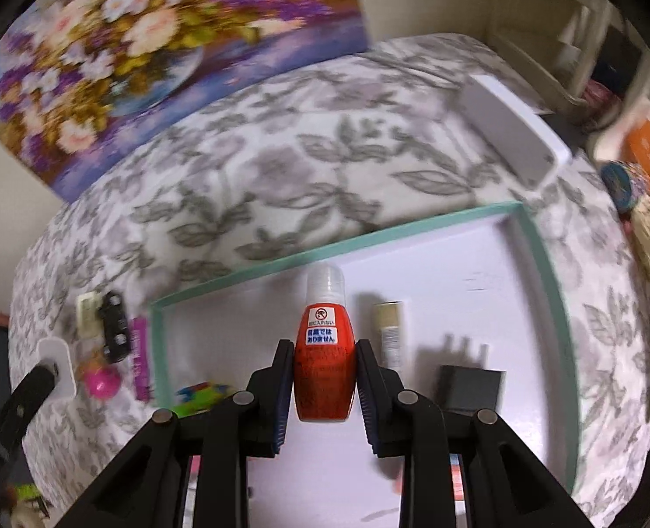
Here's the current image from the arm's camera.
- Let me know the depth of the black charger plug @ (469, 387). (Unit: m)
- approx. 0.122 m
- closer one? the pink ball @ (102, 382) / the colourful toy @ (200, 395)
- the colourful toy
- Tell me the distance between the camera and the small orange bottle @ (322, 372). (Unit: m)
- approx. 0.102 m
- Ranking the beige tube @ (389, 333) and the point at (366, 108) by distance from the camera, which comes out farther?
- the point at (366, 108)
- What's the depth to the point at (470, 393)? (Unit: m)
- approx. 0.120 m
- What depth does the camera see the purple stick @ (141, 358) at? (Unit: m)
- approx. 0.193 m
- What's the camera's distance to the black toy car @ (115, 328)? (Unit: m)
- approx. 0.191 m
